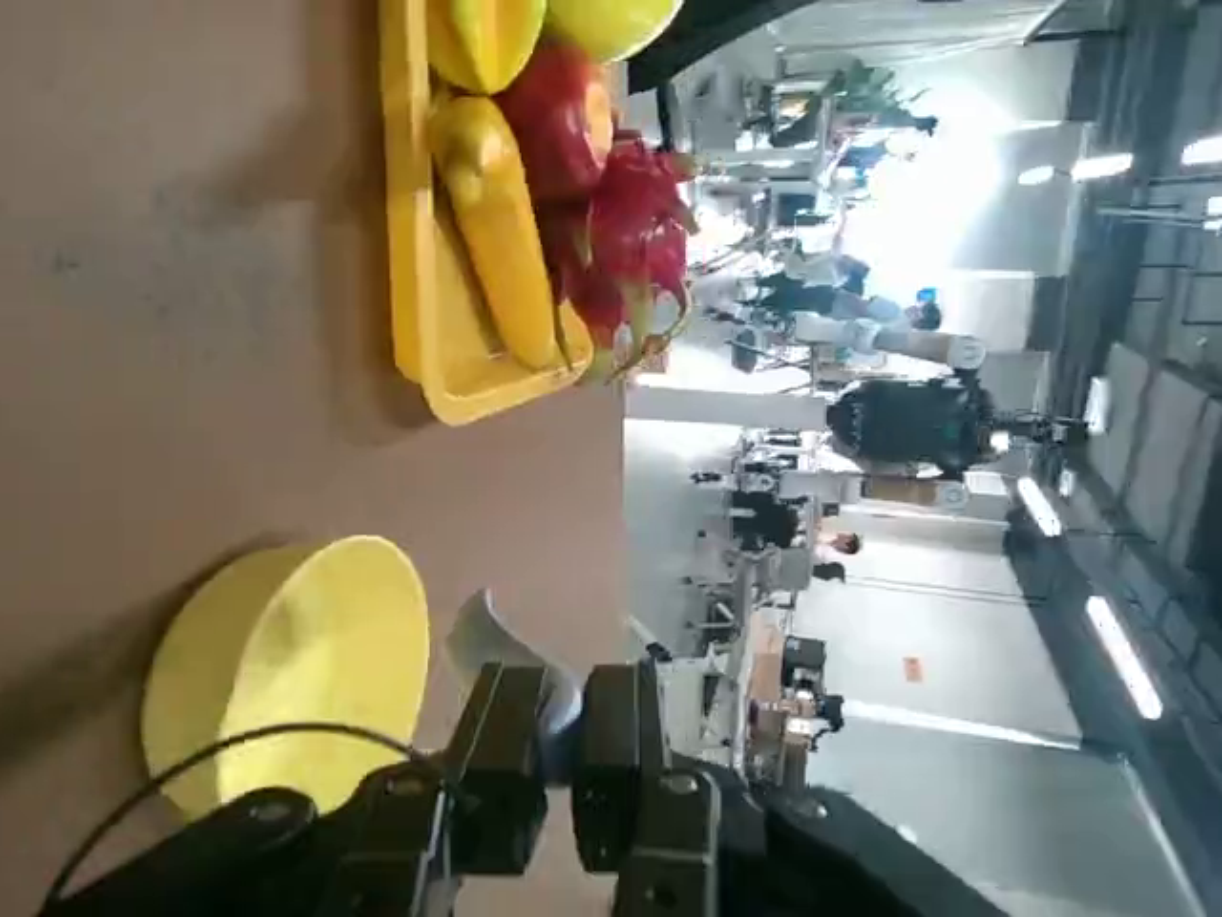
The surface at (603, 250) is 7 cm above the table.
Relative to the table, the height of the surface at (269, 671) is 0 cm.
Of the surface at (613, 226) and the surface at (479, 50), the surface at (613, 226) is higher.
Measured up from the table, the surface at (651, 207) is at 9 cm.
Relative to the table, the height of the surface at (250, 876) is 15 cm.
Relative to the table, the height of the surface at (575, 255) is 5 cm.
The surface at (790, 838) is 21 cm above the table.
